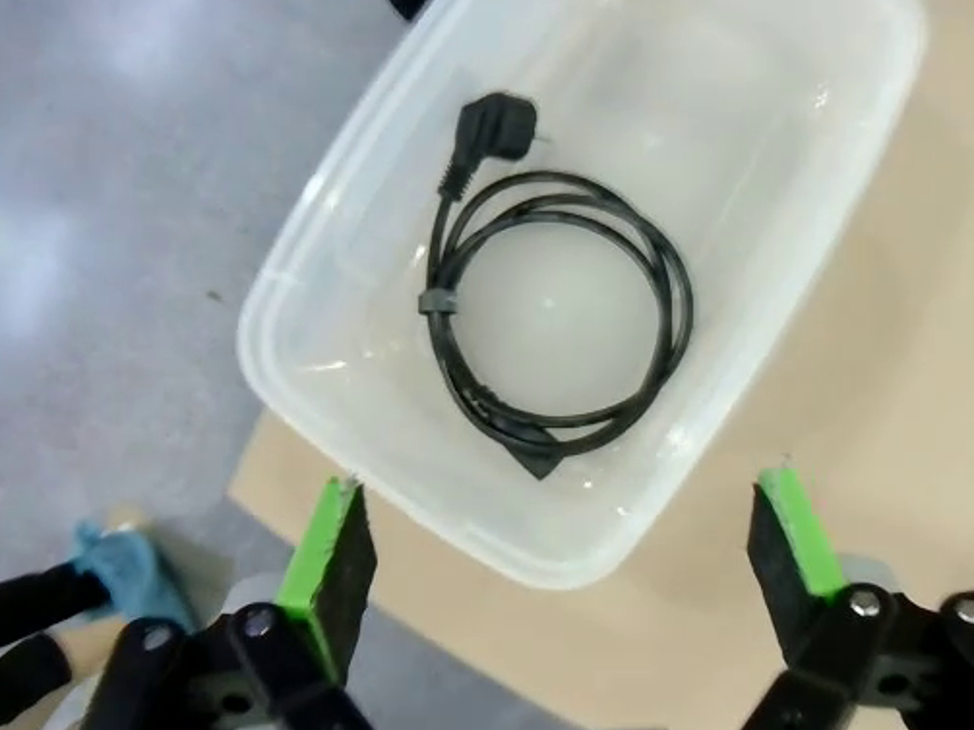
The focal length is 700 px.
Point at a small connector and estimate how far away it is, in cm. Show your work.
Location: (496, 128)
Opposite edges: (456, 140), (521, 158)
Size in the image = sqrt((521 - 456)^2 + (158 - 140)^2) = 67 px
Actual size ≈ 3.6 cm
Distance = focal length * actual size / size in the image = 700 * 3.6 / 67 = 37.6 cm
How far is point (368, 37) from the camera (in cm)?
139.1
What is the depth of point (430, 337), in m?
0.382
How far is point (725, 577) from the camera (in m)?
0.383
